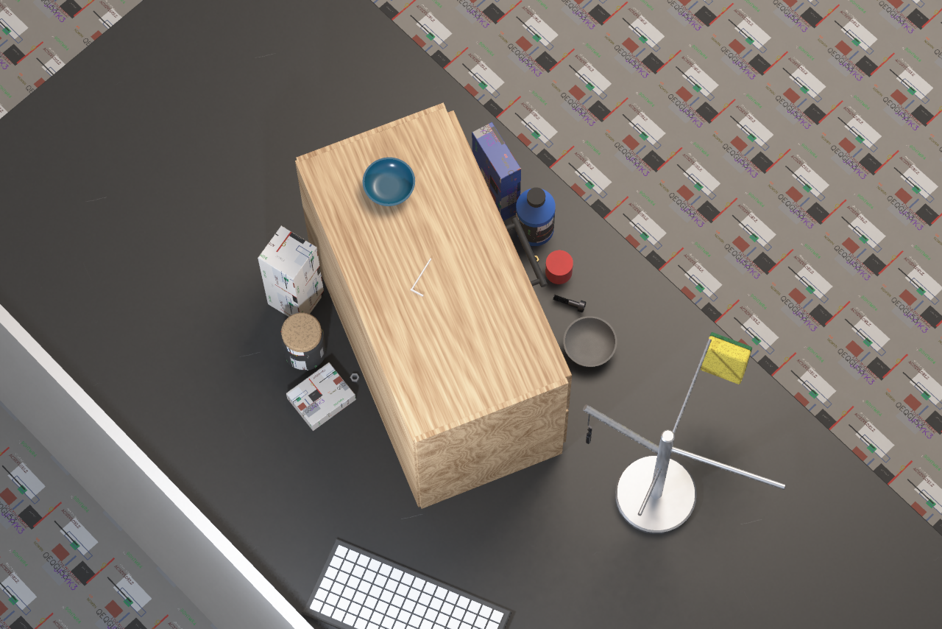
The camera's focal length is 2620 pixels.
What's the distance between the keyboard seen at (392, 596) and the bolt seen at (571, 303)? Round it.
0.6m.

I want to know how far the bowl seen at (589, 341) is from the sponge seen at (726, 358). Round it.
0.3m.

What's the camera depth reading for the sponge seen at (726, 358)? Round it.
4.0m.

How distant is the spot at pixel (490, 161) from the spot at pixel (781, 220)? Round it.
1.1m.

